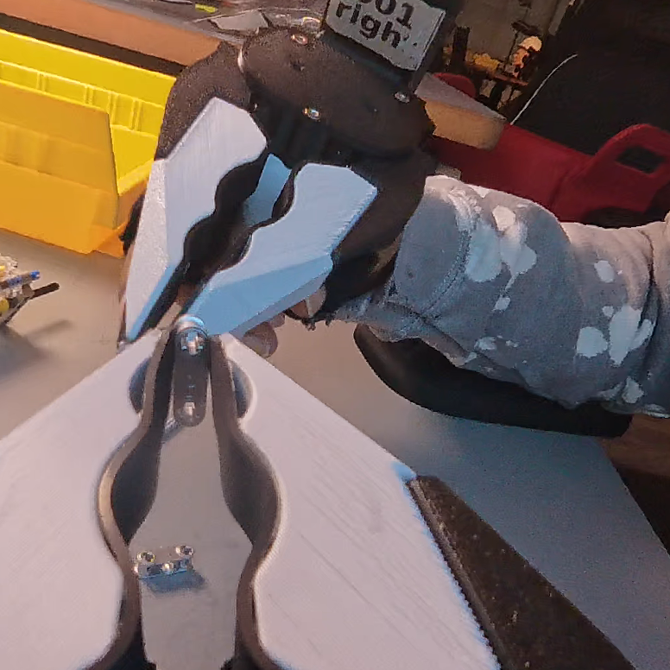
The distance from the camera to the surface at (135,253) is 7.8 inches.
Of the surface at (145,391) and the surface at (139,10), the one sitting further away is the surface at (139,10).
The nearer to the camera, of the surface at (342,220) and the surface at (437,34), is the surface at (342,220).
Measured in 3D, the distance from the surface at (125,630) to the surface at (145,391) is 1.9 inches.
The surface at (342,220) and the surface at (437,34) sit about 3.2 inches from each other.
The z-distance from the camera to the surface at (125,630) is 2.7 inches.
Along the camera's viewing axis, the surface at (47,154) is 17.8 inches out.
